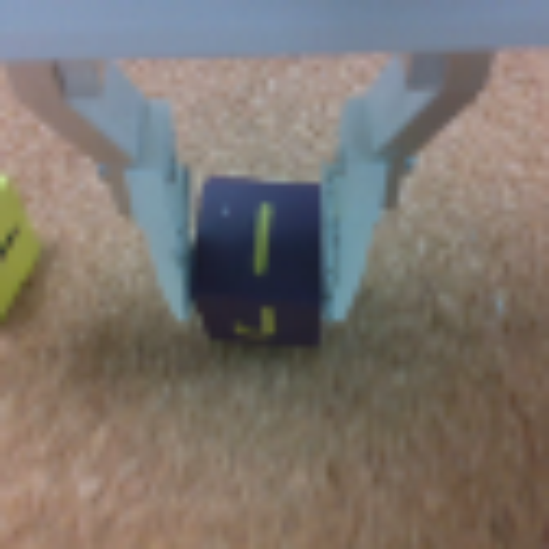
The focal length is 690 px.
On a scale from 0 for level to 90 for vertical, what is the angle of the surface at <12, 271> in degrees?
88
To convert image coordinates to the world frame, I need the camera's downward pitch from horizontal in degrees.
53
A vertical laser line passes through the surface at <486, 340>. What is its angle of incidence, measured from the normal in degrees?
0
